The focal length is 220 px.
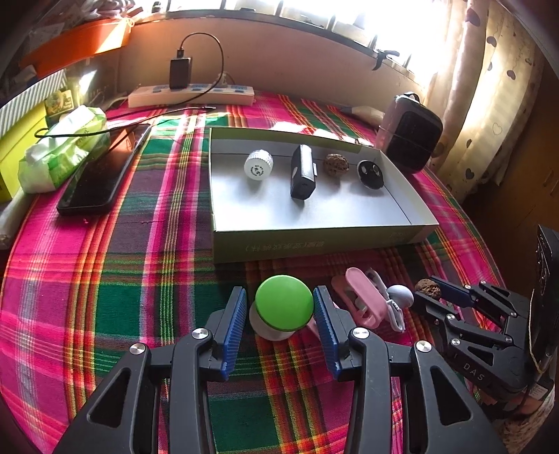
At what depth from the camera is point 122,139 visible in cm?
20.1

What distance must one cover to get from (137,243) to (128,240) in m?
0.011

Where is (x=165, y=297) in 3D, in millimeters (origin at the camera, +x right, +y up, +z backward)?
(-76, -40, -125)

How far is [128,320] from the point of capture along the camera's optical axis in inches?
4.21

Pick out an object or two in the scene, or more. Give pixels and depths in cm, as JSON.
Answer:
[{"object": "white cap", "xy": [259, 164], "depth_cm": 19.8}, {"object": "walnut", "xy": [336, 165], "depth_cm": 23.8}, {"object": "phone", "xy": [101, 171], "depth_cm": 16.3}, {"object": "black disc", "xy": [371, 174], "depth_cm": 25.6}, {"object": "green-topped white knob", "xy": [284, 303], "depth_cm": 11.2}, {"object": "shallow green-sided box", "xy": [314, 241], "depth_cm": 15.3}]

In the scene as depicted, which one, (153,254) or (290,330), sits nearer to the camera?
(290,330)

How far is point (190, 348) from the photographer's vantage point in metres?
0.067

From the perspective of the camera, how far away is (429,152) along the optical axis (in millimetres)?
296

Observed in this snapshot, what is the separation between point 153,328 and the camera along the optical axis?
110 mm

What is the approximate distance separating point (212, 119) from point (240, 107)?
8.7 centimetres

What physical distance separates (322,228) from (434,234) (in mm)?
220

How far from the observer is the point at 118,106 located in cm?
28.7

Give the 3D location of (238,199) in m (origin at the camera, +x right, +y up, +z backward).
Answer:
(-0.036, 0.034, -0.191)

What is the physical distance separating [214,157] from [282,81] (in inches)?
15.94

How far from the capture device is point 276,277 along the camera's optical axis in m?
0.121

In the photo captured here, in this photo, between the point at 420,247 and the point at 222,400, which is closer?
the point at 222,400

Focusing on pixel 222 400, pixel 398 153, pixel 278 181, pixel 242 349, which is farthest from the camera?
pixel 398 153

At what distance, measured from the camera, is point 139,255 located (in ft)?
0.446
